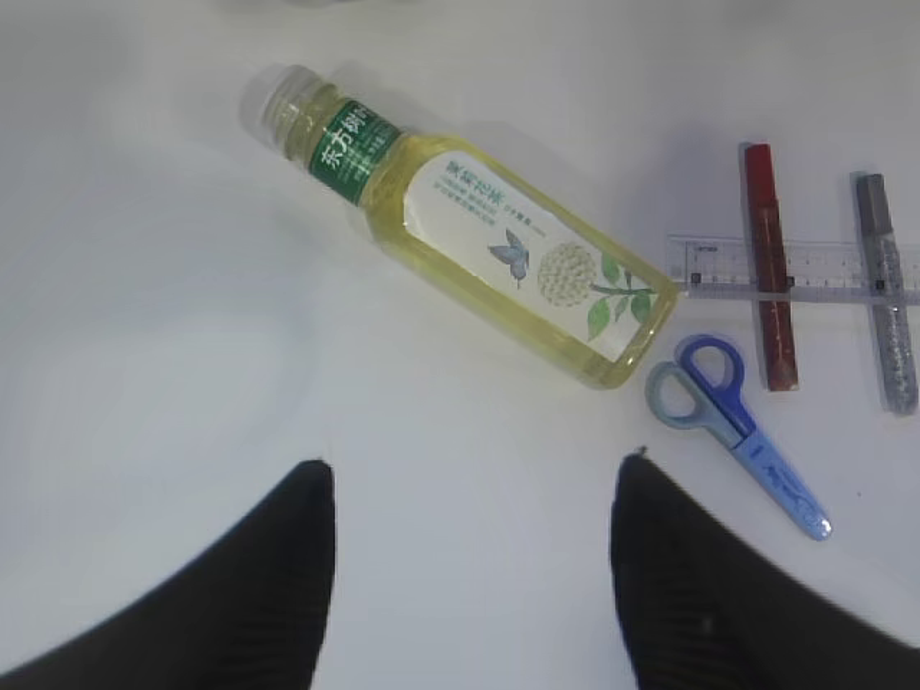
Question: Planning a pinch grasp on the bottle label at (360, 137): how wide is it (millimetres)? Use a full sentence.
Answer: The width of the bottle label at (360, 137) is 28 millimetres.

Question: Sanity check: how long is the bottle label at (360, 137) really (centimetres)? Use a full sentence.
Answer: Based on the photo, the length of the bottle label at (360, 137) is estimated at 3.9 centimetres.

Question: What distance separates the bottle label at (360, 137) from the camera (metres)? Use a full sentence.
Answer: Seen from the camera, the bottle label at (360, 137) lies at a depth of 0.318 metres.

